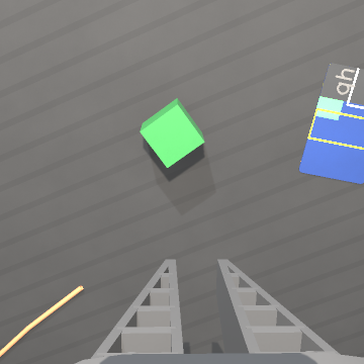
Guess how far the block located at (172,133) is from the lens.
~349 mm
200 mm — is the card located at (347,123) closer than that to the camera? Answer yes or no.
No
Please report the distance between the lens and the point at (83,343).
~438 mm
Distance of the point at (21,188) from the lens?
~394 mm
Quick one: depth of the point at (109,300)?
~426 mm
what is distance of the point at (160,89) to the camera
~373 mm
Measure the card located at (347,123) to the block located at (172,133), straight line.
~138 mm
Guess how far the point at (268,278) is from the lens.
~422 mm
